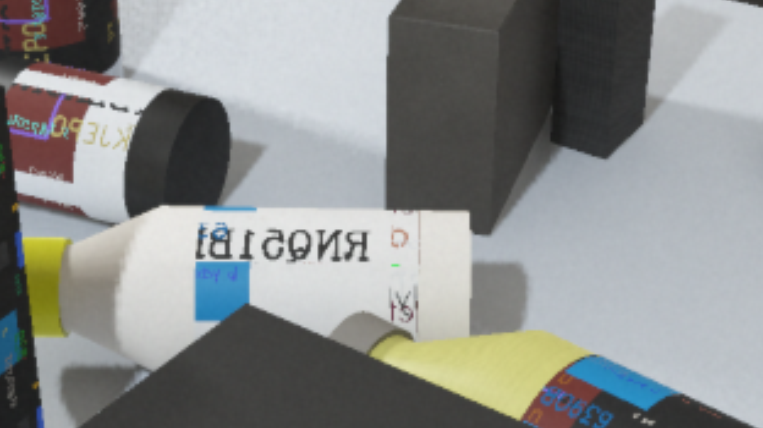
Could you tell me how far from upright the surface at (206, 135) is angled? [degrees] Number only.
0
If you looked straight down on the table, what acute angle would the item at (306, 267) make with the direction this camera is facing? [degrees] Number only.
89
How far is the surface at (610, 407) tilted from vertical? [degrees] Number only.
83
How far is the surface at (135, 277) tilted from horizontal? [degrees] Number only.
51
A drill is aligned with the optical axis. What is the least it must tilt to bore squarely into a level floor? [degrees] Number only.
58
